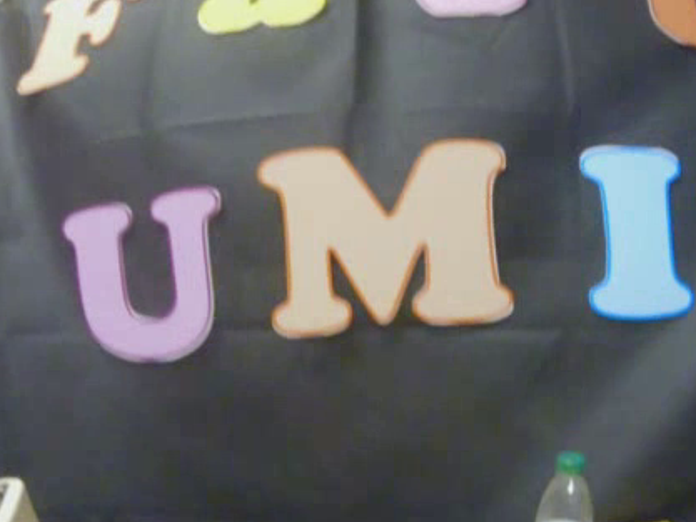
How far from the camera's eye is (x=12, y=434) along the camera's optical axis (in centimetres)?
85.1

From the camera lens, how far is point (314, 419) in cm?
78.1

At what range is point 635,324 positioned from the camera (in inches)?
28.62

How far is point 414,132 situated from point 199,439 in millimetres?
632

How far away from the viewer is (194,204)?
0.83m

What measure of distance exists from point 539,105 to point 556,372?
0.47 m

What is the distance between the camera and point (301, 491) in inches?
30.51

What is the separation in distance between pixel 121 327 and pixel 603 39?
946mm

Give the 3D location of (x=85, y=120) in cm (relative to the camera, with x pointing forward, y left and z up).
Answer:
(87.5, 46.0, 31.6)

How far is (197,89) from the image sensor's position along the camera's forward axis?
85.2 centimetres

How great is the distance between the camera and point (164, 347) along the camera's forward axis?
82.0cm

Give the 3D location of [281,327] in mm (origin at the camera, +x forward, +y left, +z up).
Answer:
(798, 99, -110)

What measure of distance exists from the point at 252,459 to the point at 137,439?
206 mm

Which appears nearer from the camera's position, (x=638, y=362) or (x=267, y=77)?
(x=638, y=362)

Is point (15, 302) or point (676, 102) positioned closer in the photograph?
point (676, 102)

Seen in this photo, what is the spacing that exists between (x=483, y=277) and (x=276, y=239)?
30.6 centimetres

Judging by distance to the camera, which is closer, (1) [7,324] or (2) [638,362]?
(2) [638,362]

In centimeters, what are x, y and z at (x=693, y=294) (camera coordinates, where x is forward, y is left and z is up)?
(71.3, -51.5, -2.6)

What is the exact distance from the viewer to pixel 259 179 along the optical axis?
0.82 metres

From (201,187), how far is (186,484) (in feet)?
1.79

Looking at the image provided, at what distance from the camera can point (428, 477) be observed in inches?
29.62
